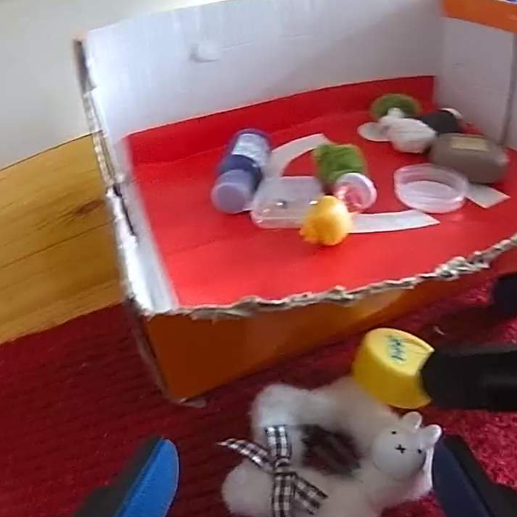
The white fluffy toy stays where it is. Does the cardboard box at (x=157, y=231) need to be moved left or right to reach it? Right.
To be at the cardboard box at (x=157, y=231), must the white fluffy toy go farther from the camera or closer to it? Farther.
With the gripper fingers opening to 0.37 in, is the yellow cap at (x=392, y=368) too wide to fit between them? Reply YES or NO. YES.
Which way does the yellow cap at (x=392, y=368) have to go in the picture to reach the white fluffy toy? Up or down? Down.
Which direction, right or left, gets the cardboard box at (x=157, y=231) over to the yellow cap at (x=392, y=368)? Right.
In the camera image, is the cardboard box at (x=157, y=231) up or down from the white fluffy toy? Up.
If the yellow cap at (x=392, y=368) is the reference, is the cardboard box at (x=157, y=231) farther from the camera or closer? Farther.
